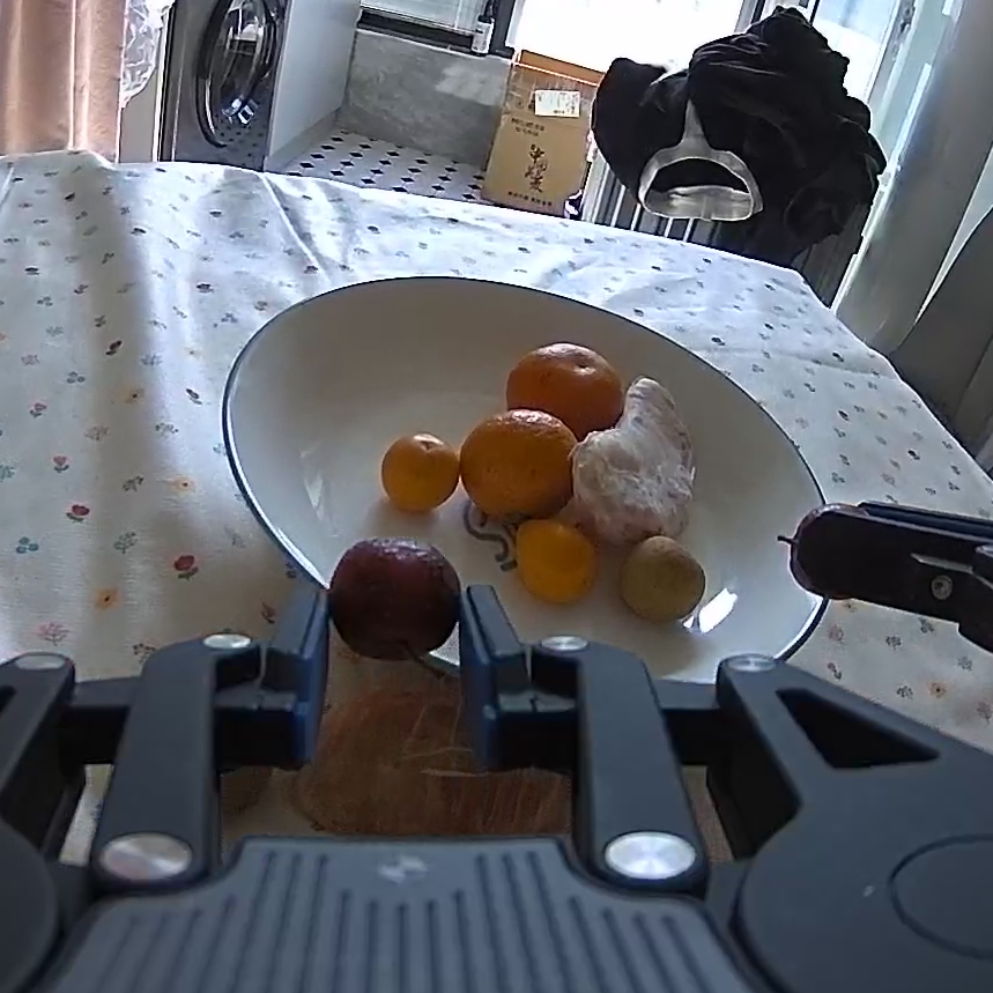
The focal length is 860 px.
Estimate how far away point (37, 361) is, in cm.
31.8
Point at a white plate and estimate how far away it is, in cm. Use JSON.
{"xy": [360, 368], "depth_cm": 31.7}
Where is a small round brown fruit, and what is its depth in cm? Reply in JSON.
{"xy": [392, 587], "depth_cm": 14.5}
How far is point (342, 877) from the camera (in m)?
0.06
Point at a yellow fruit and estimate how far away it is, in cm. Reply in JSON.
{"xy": [553, 550], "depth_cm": 25.5}
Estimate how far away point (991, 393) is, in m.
1.00
